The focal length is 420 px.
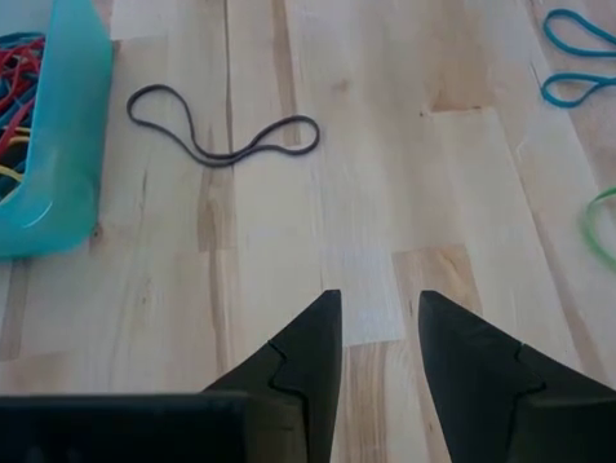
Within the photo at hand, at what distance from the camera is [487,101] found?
269 millimetres

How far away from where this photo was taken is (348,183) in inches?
10.07

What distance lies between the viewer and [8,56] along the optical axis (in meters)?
0.27

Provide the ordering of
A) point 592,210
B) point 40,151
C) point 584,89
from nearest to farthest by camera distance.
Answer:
1. point 40,151
2. point 592,210
3. point 584,89

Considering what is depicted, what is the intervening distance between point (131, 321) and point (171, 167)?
97 mm

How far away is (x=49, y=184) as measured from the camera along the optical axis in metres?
0.21

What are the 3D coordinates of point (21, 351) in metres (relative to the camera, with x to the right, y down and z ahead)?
(-0.154, 0.064, 0.236)

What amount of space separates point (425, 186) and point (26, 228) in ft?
0.70

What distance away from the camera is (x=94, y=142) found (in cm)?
27.1

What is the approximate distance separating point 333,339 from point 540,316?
0.598 feet

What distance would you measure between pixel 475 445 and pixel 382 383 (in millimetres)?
147

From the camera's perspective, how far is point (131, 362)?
22.8 cm

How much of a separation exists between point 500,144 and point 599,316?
11.6cm

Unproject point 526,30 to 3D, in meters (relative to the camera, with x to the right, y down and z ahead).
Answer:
(0.158, -0.145, 0.289)

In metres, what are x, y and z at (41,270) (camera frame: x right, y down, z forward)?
(-0.153, 0.023, 0.253)

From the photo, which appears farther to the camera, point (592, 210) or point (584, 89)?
point (584, 89)

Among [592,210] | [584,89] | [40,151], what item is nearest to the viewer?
[40,151]

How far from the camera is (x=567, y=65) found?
27.4 centimetres

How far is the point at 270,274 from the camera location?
23.8cm

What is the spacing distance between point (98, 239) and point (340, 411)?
0.559ft

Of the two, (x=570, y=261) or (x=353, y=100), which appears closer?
(x=570, y=261)

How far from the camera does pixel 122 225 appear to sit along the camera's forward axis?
0.26 meters

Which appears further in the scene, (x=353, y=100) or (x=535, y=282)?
(x=353, y=100)
